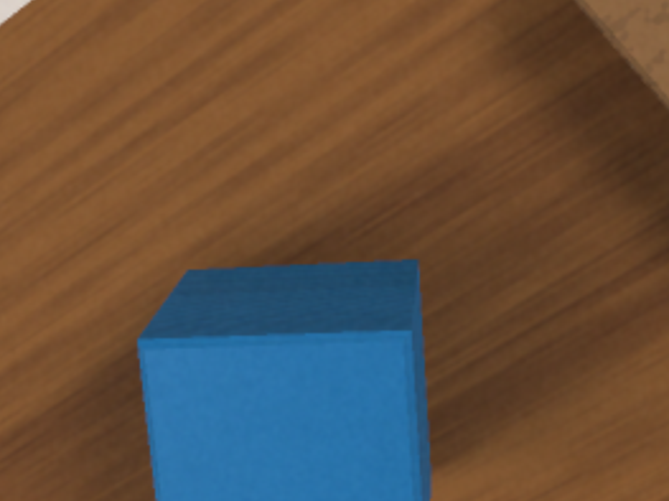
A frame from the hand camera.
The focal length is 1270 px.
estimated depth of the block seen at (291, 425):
18.9 centimeters.
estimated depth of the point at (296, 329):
18.9 centimeters.
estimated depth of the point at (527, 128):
21.6 centimeters.
